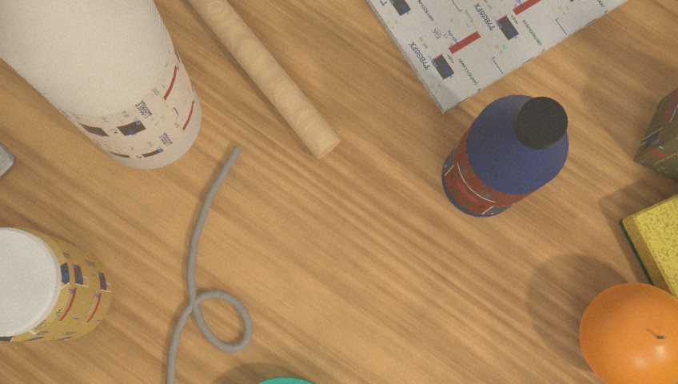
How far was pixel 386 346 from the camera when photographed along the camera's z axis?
61.2 cm

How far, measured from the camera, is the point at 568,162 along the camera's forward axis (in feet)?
2.115

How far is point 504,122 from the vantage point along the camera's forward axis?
1.631ft

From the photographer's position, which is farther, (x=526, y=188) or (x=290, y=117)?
(x=290, y=117)

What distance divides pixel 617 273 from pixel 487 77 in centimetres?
19.0

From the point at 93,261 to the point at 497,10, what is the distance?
38.3 centimetres

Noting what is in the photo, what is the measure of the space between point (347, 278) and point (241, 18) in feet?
0.744

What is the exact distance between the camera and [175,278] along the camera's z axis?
2.019ft

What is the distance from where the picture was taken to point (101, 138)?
0.535 metres

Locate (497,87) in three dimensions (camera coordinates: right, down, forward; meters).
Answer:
(0.133, -0.087, 0.654)

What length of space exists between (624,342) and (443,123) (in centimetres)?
22.1

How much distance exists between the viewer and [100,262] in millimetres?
603

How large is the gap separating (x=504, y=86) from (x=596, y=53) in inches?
3.37

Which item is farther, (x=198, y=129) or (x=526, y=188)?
(x=198, y=129)

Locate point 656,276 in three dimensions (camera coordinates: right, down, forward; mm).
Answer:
(248, 66, 612)

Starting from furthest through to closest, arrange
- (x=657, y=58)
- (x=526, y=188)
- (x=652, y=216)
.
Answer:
(x=657, y=58)
(x=652, y=216)
(x=526, y=188)

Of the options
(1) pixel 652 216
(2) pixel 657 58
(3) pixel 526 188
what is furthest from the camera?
(2) pixel 657 58

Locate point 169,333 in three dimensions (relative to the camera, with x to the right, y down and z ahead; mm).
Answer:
(-131, 110, 608)

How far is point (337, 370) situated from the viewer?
60.7cm

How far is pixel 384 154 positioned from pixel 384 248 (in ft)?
0.252

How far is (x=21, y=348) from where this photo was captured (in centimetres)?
60.1

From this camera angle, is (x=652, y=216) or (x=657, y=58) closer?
(x=652, y=216)

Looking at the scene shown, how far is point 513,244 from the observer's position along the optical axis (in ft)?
2.068
